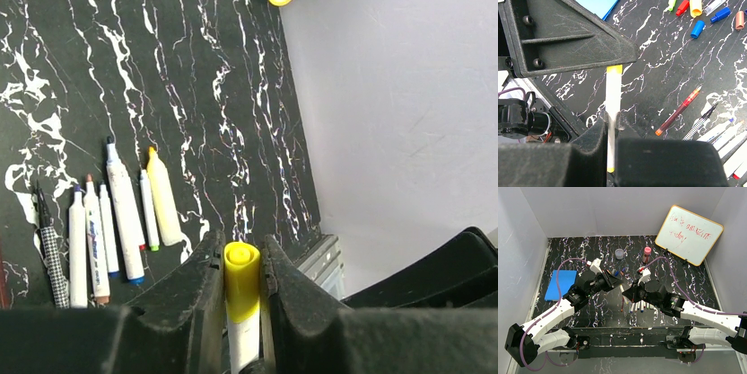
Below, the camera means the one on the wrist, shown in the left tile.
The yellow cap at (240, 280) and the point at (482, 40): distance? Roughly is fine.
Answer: I'd say 64cm.
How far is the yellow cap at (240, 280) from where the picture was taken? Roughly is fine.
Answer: That's 12cm.
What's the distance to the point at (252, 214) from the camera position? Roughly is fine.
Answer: Approximately 56cm.
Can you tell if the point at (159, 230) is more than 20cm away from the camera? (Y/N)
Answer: Y
